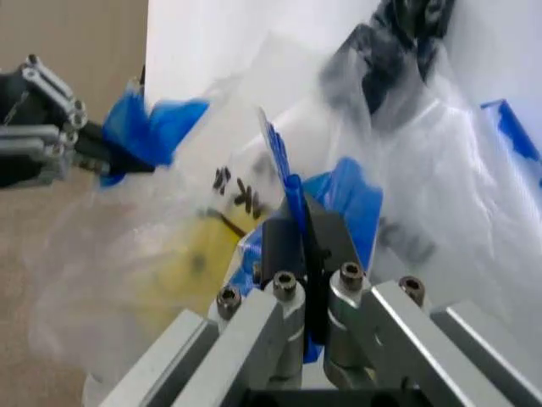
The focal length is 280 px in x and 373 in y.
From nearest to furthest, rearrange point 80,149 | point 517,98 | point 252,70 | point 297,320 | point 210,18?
1. point 297,320
2. point 517,98
3. point 80,149
4. point 252,70
5. point 210,18

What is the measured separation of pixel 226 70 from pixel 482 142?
1.244 ft

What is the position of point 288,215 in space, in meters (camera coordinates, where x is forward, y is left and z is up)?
(0.124, -0.009, -0.004)

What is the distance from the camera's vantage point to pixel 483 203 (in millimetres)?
181

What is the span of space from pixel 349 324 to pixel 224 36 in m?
0.460

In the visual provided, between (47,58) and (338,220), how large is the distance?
87.35 inches

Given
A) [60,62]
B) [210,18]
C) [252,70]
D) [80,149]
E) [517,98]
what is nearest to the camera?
[517,98]

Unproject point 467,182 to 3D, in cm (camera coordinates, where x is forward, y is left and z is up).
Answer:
(18.8, -13.8, 1.1)

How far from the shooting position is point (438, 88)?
0.205 m

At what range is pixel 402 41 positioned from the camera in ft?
0.682

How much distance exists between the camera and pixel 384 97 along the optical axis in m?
0.218

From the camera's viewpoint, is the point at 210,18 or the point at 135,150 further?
the point at 210,18

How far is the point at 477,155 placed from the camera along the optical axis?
0.605 feet

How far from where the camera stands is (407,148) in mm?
215

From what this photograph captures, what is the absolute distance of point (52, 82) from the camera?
9.37 inches

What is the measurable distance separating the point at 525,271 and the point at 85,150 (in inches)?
12.82

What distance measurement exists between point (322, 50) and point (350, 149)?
0.120m

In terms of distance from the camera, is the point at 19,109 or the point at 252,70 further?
the point at 252,70

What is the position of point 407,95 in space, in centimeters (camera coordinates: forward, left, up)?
(21.2, -10.8, 6.3)

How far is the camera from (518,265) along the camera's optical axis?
167 millimetres

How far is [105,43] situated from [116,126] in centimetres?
202.9

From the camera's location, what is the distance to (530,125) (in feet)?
0.587

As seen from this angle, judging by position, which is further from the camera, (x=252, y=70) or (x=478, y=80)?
(x=252, y=70)
